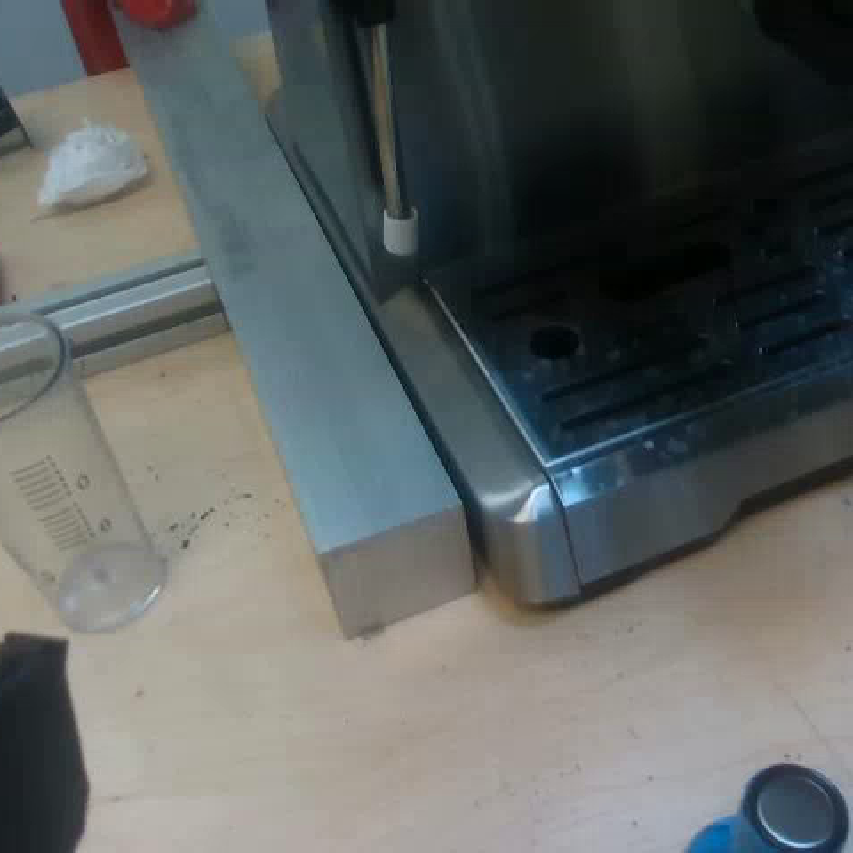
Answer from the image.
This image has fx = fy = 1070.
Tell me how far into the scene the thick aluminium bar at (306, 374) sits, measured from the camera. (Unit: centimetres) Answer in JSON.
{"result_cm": 40.3}
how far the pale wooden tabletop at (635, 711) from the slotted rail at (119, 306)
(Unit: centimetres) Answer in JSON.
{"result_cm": 28.3}
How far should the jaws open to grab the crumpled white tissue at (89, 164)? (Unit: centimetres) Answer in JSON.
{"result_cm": 5.4}
